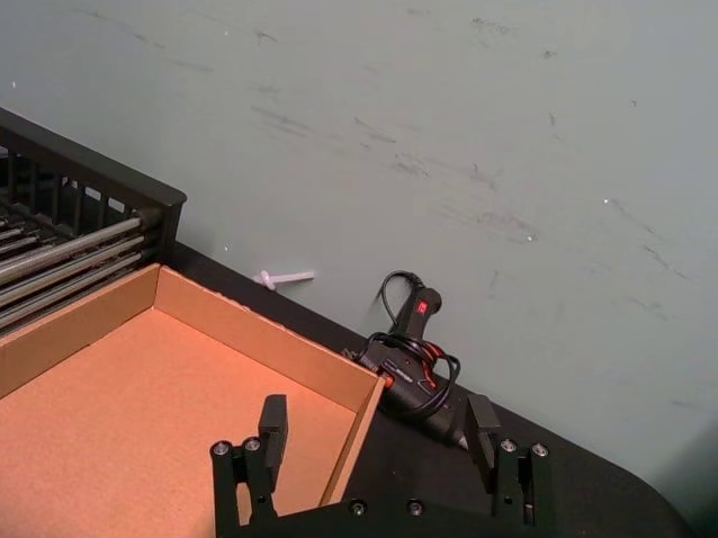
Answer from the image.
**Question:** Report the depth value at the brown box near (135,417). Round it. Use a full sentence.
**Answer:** The estimated depth of the brown box near (135,417) from the camera is 27 cm.

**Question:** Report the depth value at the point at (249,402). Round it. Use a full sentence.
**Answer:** The estimated depth of the point at (249,402) from the camera is 31 cm.

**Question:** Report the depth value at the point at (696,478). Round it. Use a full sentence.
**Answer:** The estimated depth of the point at (696,478) from the camera is 39 cm.

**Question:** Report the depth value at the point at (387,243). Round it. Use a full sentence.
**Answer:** The estimated depth of the point at (387,243) from the camera is 41 cm.

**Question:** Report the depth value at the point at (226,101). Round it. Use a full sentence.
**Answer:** The estimated depth of the point at (226,101) from the camera is 41 cm.

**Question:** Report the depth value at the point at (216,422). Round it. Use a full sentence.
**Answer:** The estimated depth of the point at (216,422) from the camera is 29 cm.

